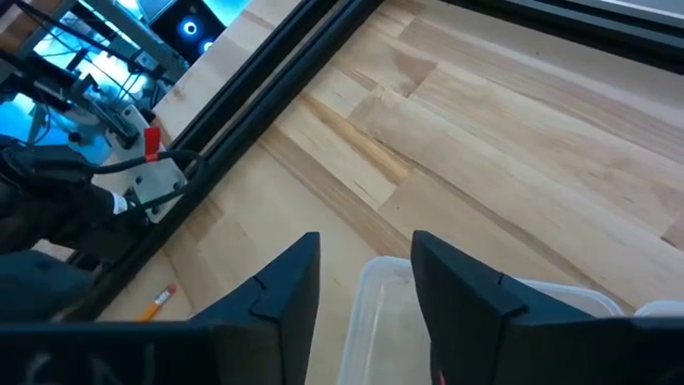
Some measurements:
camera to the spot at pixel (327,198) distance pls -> 286 mm
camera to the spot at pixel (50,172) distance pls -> 252 mm
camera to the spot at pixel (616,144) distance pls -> 214 mm
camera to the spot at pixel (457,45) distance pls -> 293 mm
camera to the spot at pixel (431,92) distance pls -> 285 mm
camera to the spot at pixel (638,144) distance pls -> 209 mm
